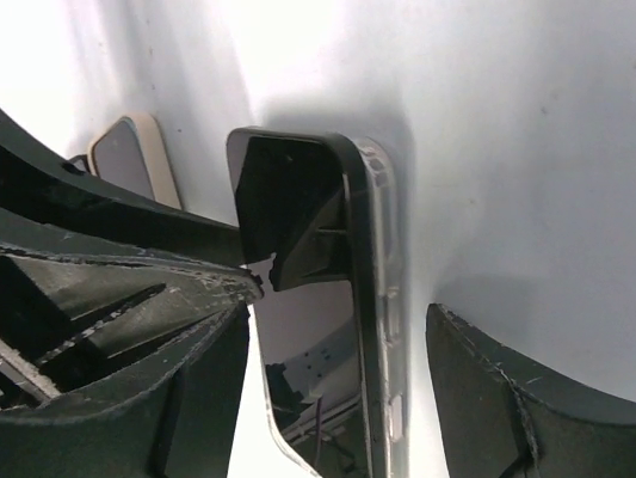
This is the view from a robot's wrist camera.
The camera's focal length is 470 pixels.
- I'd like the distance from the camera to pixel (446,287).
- That's 0.142 meters.
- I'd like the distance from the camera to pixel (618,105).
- That's 0.098 meters.
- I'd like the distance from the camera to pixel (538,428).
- That's 0.063 meters.
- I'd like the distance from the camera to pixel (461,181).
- That's 0.130 meters.
